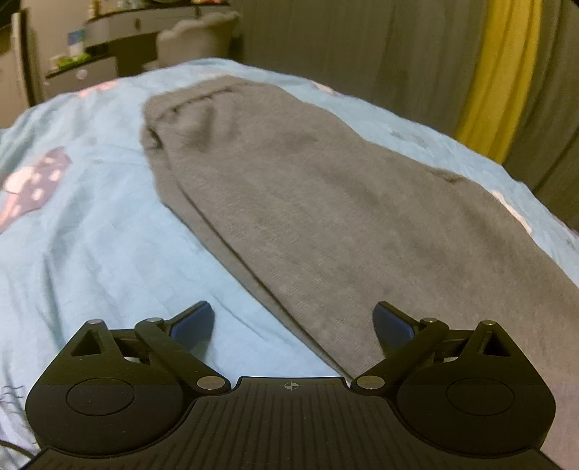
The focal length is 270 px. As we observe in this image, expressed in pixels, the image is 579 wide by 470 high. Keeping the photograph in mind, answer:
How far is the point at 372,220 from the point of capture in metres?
0.208

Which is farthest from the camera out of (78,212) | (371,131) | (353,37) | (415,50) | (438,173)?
(353,37)

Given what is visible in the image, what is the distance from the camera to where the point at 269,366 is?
0.467 feet

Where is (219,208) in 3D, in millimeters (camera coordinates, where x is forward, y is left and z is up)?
(180, 48, 19)

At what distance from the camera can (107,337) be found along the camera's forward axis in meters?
0.072

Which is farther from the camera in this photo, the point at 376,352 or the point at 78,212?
the point at 78,212

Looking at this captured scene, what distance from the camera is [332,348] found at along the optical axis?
0.139 metres

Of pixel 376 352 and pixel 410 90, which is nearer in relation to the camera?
pixel 376 352

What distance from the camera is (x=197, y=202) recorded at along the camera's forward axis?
0.181m

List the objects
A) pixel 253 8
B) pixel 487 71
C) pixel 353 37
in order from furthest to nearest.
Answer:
pixel 253 8, pixel 353 37, pixel 487 71

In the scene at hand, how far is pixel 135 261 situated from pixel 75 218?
0.268 feet

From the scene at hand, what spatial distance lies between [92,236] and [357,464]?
22.1 cm

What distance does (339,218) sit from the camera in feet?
0.661

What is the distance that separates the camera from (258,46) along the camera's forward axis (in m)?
1.320

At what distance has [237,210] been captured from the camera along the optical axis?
183mm

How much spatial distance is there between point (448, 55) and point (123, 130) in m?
1.148

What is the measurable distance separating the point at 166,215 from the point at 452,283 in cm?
23.3

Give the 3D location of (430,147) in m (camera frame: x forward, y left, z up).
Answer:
(0.384, -0.227, 0.145)

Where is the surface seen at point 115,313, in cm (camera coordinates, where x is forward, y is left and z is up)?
(13.8, 10.8, -4.7)

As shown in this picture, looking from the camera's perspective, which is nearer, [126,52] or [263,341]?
[263,341]

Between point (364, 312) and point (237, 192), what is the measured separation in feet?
0.391

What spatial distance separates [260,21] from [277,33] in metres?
0.157

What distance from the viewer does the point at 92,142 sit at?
0.264 m
